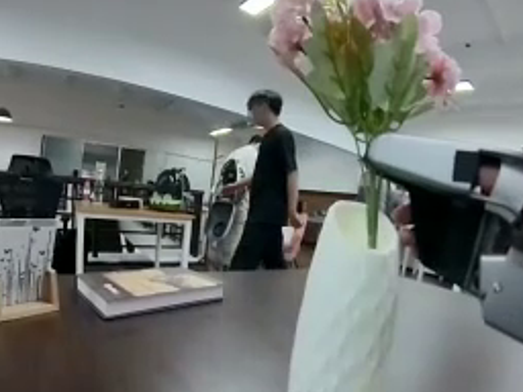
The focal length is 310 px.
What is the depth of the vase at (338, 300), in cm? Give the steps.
Actual size ≈ 6.3 cm
Edges: (304, 294), (395, 310)
Size in pixels = √((395 - 304)² + (310 - 294)²) = 92 px
Distance = focal length × actual size / size in pixels = 310 × 6.3 / 92 = 21.2 cm
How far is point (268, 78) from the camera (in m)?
4.075
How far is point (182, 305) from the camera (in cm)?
52.1
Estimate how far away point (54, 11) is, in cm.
223.9
